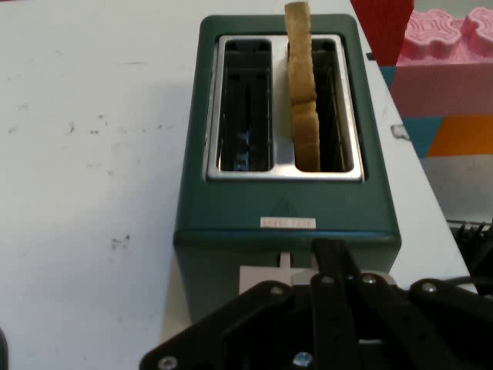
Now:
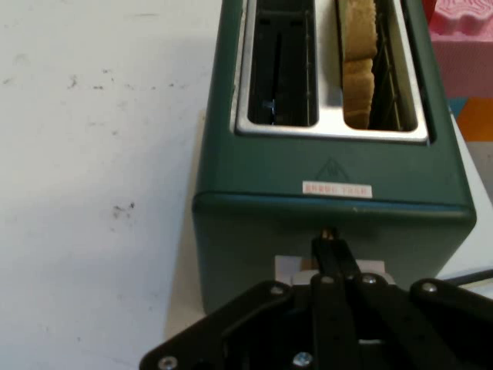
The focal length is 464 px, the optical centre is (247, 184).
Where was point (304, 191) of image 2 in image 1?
[262, 225]
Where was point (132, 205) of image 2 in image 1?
[127, 237]
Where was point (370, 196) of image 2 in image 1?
[315, 227]
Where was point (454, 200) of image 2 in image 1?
[382, 227]
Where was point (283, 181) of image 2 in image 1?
[245, 218]
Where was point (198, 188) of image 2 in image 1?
[177, 227]
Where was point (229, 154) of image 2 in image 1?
[202, 197]
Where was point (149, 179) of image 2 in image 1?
[142, 213]
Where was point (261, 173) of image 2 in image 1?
[227, 212]
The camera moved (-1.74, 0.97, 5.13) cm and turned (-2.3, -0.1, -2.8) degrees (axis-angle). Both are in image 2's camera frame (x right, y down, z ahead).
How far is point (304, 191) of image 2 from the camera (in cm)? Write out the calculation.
Match in image 1: (262, 225)
Lens distortion: small
Corrected for the turn = (262, 225) rotated by (2.3, 0.1, 2.8) degrees = (261, 207)
Parallax in x = 261 - 304 = -43 px
Pixels from centre = 261 - 247 = 14 px
Depth = (focal length × move right - pixels from centre × move ahead) / parallax = (464 × (-1.74) - 14 × 5.13) / (-43) = (-807.36 - 71.82) / (-43) = -879.18 / (-43) = 20.4 cm
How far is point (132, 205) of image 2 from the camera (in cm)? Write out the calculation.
Match in image 1: (127, 237)
Lens distortion: small
Corrected for the turn = (127, 237) rotated by (2.3, 0.1, 2.8) degrees = (126, 212)
Parallax in y = 212 - 205 = 7 px, too small to triangulate
Depth ≈ 40.2 cm
